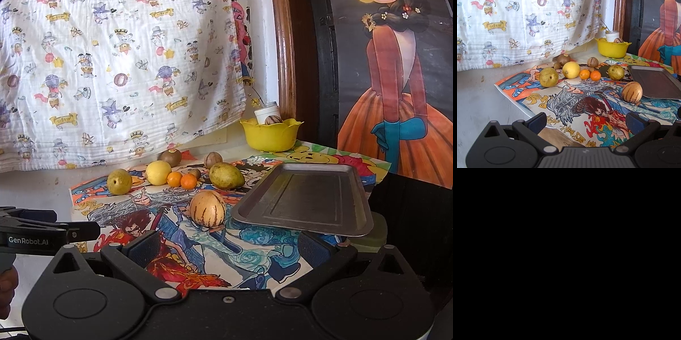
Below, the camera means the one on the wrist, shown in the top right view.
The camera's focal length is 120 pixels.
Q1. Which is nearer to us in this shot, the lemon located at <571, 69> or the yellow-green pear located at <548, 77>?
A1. yellow-green pear

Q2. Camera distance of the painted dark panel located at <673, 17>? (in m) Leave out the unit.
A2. 0.690

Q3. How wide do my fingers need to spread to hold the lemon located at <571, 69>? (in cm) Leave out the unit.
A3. 5.5

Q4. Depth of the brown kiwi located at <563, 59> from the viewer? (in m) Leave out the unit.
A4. 0.480

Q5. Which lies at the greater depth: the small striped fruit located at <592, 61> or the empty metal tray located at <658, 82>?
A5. small striped fruit

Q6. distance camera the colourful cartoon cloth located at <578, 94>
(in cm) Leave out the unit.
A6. 30.1

